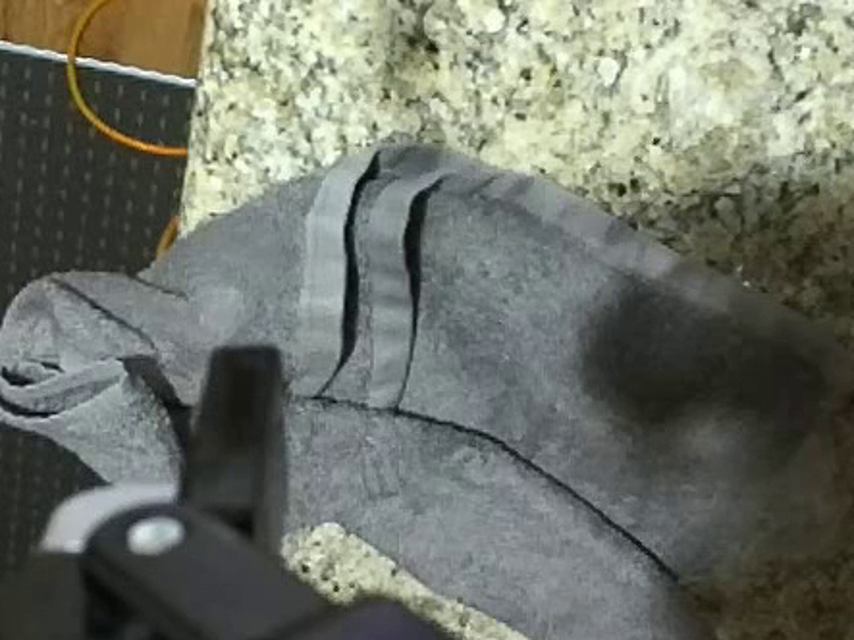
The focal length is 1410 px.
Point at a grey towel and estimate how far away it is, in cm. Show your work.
Location: (502, 357)
Edge pixels: (152, 263), (834, 531)
Span in pixels = sqrt((834 - 152)^2 + (531 - 263)^2) = 733 px
Physical span: about 37.1 cm
Distance = focal length * physical span / span in pixels = 1410 * 37.1 / 733 = 71.4 cm
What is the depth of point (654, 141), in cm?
63.7
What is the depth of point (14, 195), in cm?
160.3
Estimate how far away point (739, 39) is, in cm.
61.5
